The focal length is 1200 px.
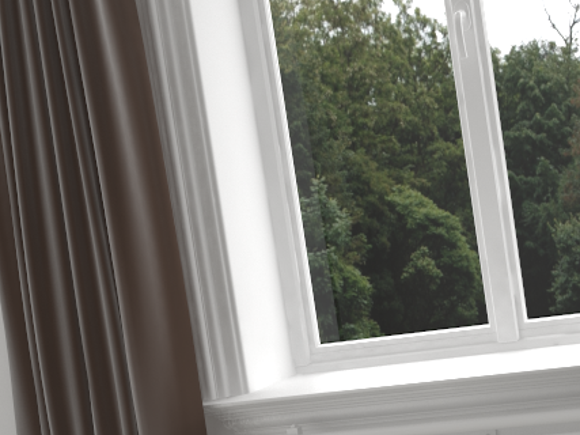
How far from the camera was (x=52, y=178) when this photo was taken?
2.75m

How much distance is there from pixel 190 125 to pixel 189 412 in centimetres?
65

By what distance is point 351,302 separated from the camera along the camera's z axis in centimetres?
302

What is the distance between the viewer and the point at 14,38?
279cm

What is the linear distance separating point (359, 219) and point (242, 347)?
47 cm

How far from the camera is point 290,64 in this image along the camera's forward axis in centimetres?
306

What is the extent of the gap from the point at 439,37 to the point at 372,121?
0.85 feet

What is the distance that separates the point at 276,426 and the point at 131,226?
1.79 feet

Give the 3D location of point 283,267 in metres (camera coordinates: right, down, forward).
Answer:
(-0.02, 0.13, 3.04)

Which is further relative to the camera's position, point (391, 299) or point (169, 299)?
point (391, 299)

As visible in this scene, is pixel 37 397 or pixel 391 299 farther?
pixel 391 299

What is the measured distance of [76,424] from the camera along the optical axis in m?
2.76

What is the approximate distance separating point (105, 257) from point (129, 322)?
153 mm

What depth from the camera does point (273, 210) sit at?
3051mm

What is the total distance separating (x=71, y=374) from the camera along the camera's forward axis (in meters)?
2.75

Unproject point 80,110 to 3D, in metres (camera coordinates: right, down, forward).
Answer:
(-0.45, -0.23, 2.72)

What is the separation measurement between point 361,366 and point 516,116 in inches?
28.3

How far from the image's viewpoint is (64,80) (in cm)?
276

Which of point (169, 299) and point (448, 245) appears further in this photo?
point (448, 245)

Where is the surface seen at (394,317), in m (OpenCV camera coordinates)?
(0.26, 0.25, 2.98)

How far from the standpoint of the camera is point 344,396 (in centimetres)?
258
